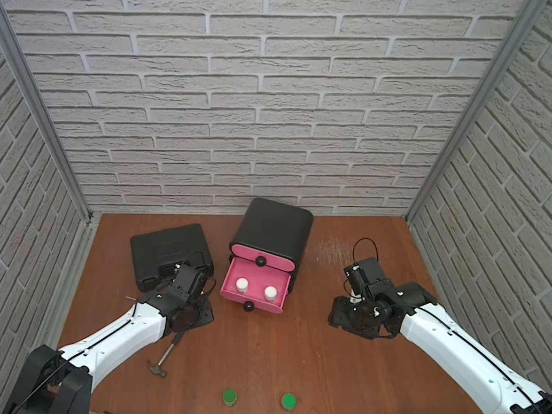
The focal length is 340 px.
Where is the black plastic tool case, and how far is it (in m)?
(149, 252), 1.056 m
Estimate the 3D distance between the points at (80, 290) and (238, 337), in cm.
50.1
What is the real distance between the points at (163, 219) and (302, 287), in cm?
54.4
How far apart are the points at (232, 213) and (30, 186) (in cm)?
64.1
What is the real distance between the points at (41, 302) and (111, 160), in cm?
48.4
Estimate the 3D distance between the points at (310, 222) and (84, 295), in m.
0.714
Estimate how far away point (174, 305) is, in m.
0.623
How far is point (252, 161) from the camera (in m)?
1.096
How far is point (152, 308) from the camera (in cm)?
60.1
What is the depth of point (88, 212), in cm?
124.2
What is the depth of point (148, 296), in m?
0.634
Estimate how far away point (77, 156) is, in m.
1.082
